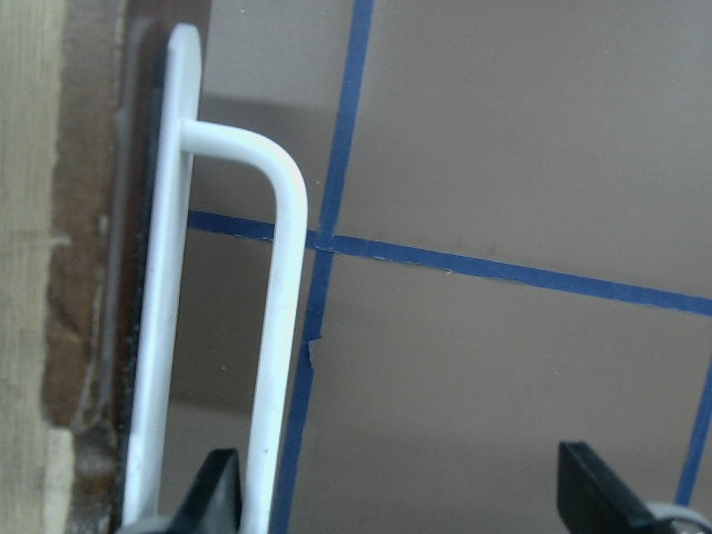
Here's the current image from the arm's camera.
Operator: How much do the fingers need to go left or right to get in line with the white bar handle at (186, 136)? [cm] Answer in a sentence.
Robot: Relative to the jaws, the side-to-side position of the white bar handle at (186, 136) is 5.6 centimeters to the left.
